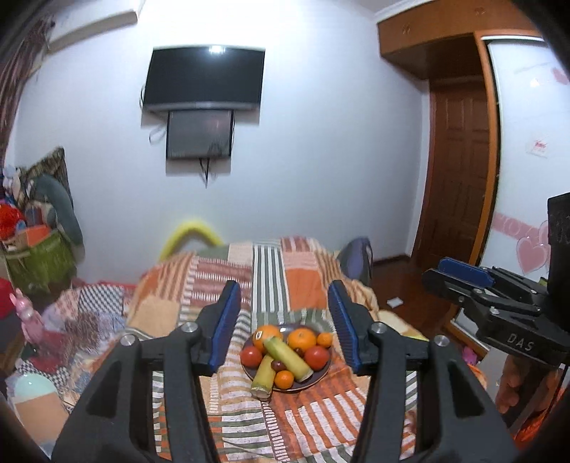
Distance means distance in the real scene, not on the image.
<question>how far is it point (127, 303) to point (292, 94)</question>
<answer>1504 millimetres</answer>
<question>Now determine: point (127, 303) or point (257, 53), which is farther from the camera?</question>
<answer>point (257, 53)</answer>
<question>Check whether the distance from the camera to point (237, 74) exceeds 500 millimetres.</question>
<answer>yes</answer>
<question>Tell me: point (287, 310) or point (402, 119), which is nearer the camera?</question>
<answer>point (287, 310)</answer>
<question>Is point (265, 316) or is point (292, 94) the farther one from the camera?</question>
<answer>point (292, 94)</answer>
